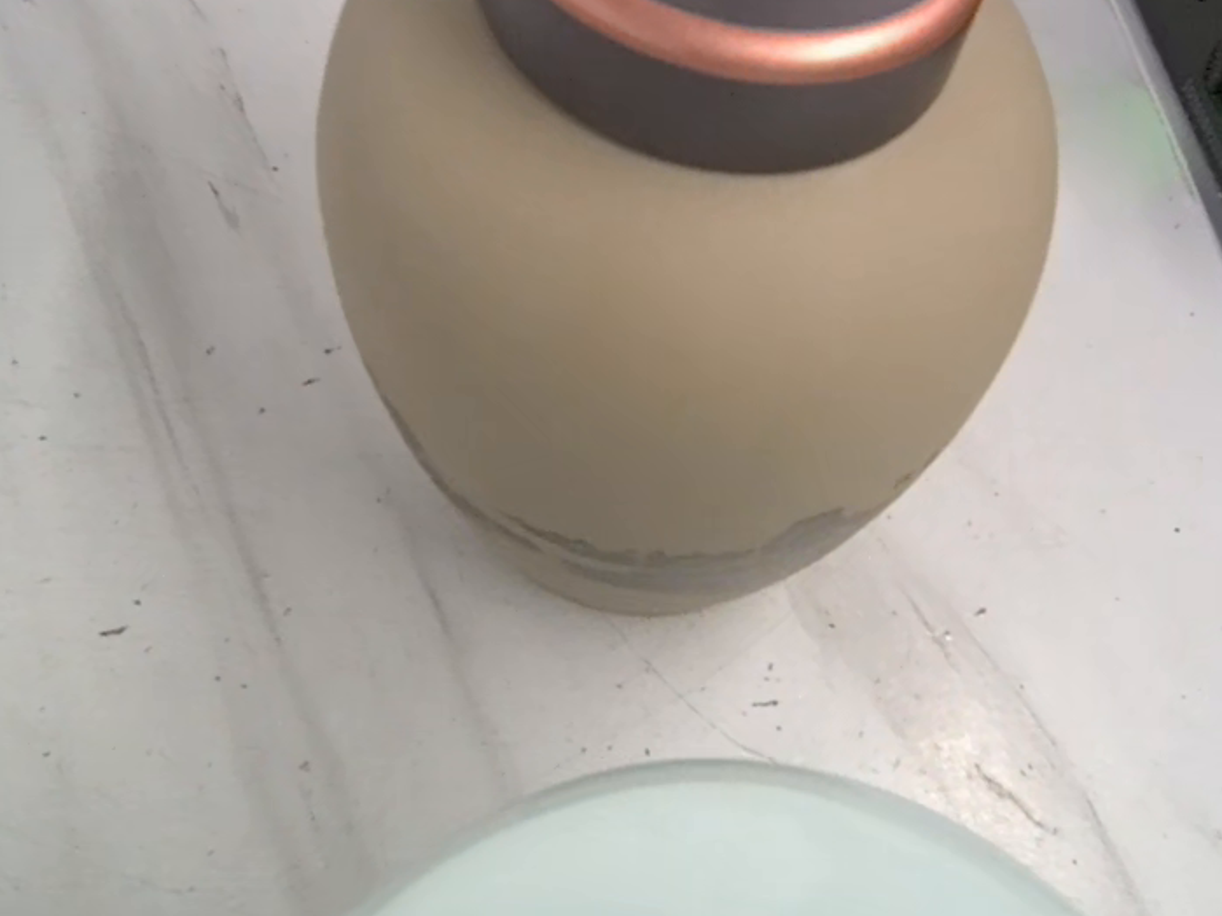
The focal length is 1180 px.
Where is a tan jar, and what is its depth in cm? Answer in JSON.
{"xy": [684, 105], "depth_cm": 13.7}
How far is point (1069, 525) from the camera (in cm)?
27.8
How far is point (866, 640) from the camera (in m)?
0.25
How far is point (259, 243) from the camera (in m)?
0.28
